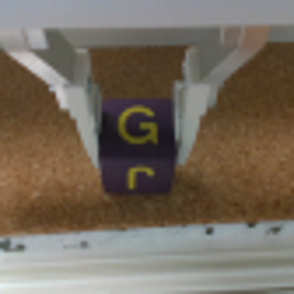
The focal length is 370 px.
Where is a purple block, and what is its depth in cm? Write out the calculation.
Position in the image: (138, 152)
Opposite edges: (99, 145), (173, 145)
Apparent span = 173 - 99 = 74 px
Physical span ≈ 3.5 cm
Distance from the camera = focal length × physical span / apparent span = 370 × 3.5 / 74 = 17.5 cm
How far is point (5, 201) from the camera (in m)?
0.193
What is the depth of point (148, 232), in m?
0.180
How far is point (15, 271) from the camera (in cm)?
16.9
